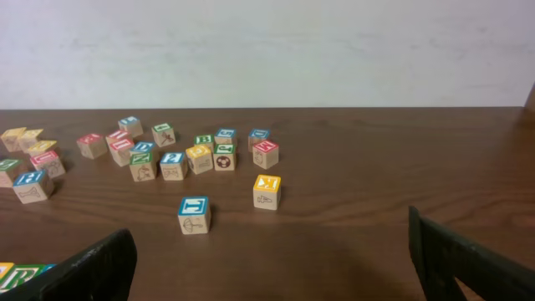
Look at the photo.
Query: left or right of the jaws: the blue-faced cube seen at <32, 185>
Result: left
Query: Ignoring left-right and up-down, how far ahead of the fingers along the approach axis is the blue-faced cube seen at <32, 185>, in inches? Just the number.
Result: 8.7
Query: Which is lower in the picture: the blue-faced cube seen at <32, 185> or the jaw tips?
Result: the jaw tips
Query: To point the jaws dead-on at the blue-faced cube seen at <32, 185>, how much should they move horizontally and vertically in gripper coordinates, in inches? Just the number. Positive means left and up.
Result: (+11.9, -4.5)
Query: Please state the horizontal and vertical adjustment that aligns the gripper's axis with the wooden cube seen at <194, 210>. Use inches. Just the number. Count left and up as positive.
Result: (+3.1, -4.5)
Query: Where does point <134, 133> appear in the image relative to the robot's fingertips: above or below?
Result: above
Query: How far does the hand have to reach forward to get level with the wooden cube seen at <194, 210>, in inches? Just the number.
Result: 6.8
